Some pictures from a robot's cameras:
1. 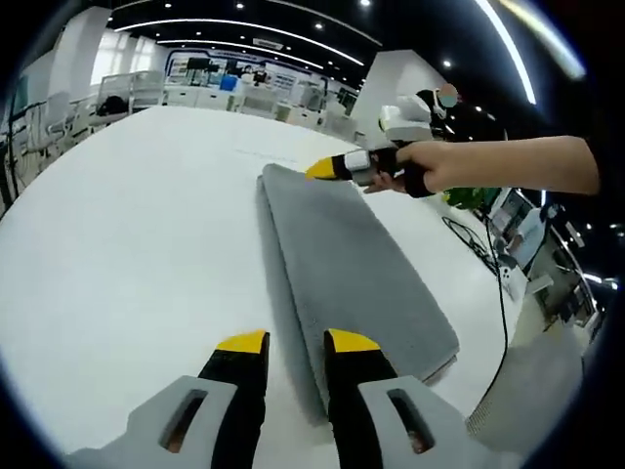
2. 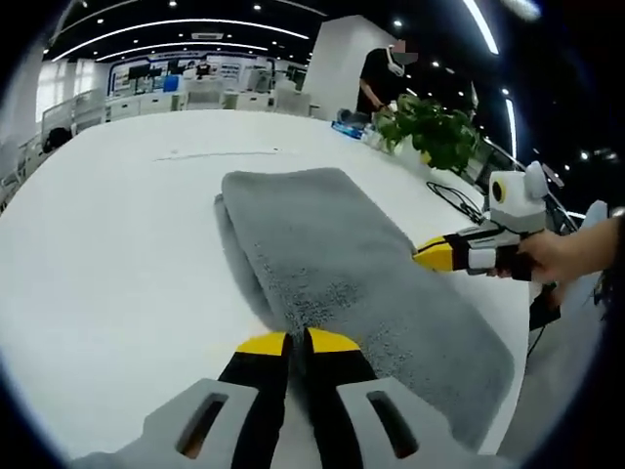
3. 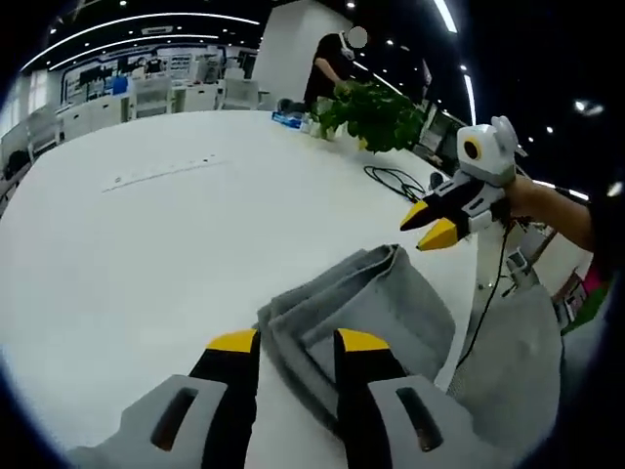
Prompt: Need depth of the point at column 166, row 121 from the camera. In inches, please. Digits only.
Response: 22.7

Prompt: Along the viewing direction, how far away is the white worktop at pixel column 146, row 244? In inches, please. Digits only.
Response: 8.2

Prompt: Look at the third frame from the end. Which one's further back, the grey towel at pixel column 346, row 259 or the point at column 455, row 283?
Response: point at column 455, row 283

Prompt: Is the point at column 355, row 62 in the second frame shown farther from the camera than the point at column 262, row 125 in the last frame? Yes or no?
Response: yes

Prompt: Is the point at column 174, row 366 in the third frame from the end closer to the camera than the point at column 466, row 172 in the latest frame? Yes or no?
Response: yes

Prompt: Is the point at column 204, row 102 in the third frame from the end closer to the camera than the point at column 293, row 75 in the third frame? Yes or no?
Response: yes

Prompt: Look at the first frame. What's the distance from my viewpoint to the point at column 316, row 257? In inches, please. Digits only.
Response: 7.0

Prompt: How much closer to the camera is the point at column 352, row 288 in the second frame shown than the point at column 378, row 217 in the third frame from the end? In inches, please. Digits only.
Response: 9.5

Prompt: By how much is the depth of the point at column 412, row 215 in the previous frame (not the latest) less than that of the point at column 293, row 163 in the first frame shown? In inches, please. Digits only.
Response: 5.3

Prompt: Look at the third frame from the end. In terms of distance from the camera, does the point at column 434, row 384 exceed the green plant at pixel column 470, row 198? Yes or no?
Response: no

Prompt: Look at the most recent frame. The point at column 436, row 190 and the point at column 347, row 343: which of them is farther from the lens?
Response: point at column 436, row 190

